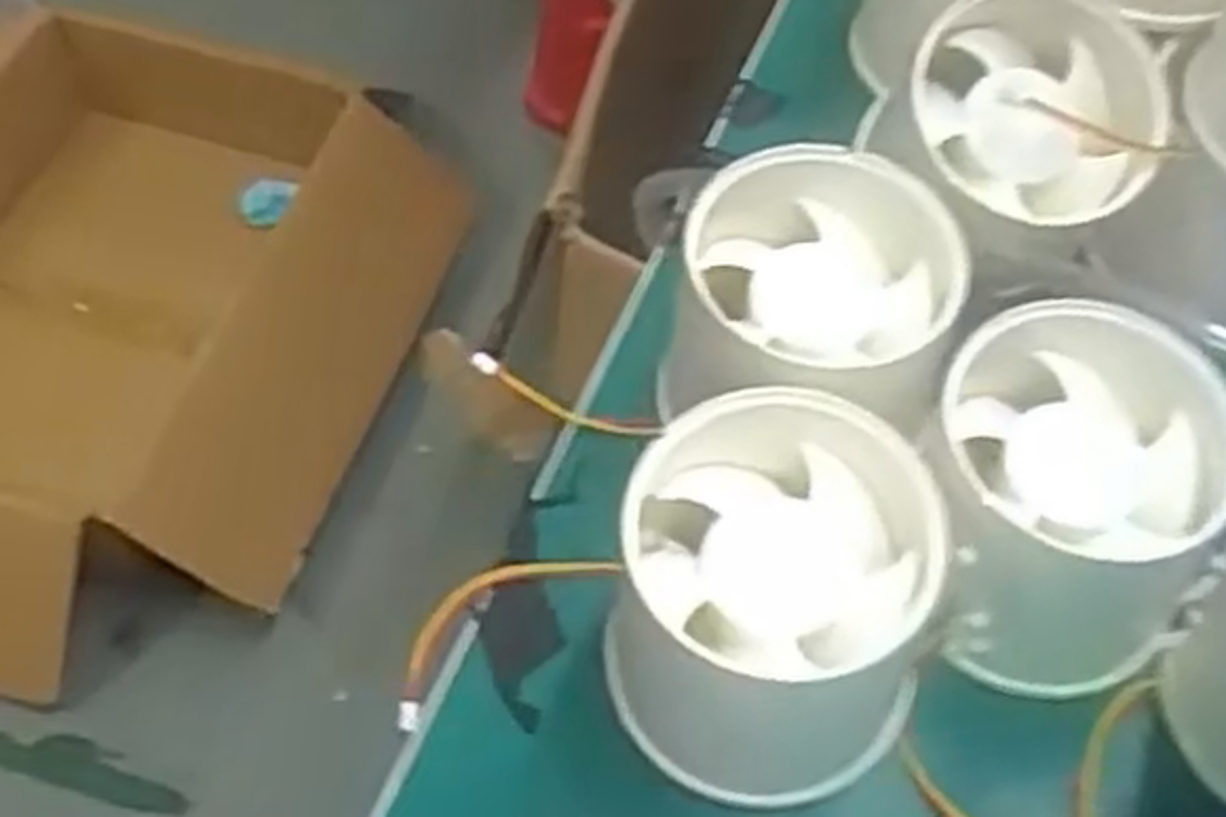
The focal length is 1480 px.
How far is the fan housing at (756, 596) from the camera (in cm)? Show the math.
Edge pixels: (776, 386), (776, 808)
Physical size ~ 7.3 cm
Size in pixels = 808 - 386 = 422 px
Distance from the camera = focal length * physical size / size in pixels = 1480 * 7.3 / 422 = 25.6 cm
